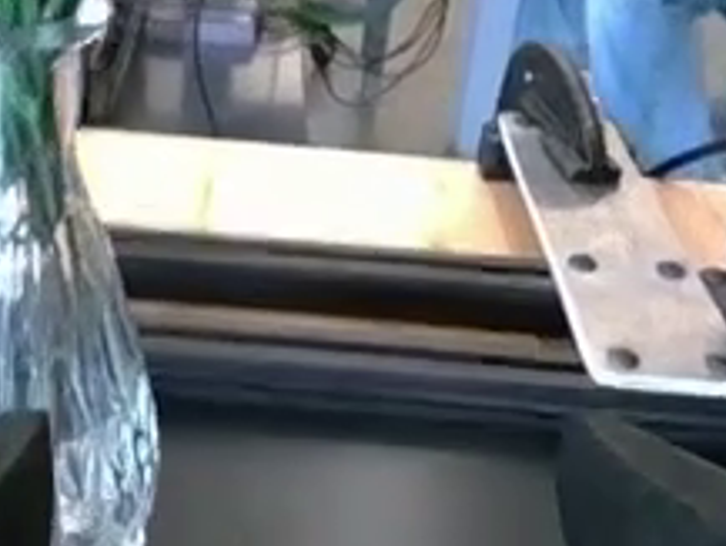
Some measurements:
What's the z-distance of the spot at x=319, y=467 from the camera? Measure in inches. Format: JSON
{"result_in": 13}
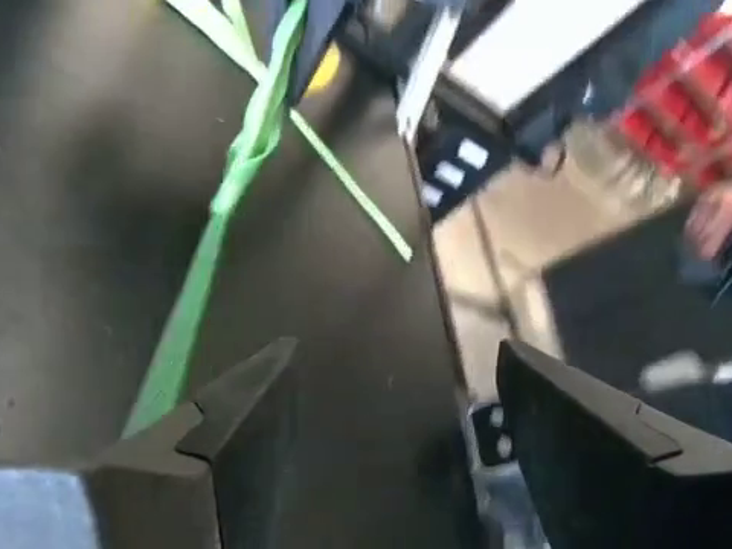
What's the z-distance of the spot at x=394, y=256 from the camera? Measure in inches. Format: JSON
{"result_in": 15}
